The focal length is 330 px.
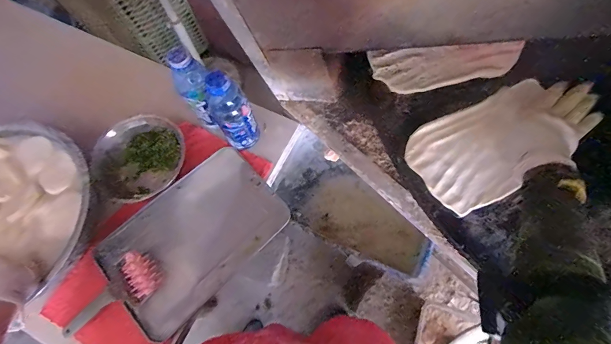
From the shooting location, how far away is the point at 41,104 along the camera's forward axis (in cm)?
132.1

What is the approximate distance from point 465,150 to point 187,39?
117.5cm

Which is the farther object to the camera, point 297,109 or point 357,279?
point 357,279

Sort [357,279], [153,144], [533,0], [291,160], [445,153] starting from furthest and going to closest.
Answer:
[357,279] > [291,160] > [153,144] > [445,153] > [533,0]

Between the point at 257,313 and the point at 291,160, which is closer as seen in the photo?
the point at 291,160

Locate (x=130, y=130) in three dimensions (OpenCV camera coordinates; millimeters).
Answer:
(-370, -88, 707)

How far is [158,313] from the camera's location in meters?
0.609

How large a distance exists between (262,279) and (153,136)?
26.23 inches

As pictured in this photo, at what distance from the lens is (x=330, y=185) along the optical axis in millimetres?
957

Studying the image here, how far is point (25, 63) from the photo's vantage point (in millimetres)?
1217

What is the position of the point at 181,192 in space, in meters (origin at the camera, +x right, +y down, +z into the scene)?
(-0.257, 0.042, 0.695)

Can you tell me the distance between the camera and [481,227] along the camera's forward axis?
474 mm

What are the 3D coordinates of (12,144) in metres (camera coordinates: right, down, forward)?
(-0.581, -0.056, 0.669)

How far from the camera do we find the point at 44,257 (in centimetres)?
58.6

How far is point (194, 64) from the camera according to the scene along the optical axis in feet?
1.908

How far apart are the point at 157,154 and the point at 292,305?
2.755 feet

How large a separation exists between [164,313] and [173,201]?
211 mm

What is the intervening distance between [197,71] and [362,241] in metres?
0.607

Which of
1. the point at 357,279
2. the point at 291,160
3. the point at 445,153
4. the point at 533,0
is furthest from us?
the point at 357,279

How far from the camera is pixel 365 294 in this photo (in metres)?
1.158

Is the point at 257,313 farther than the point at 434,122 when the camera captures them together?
Yes

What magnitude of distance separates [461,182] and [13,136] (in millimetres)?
845

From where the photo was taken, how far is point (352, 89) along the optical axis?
0.607m
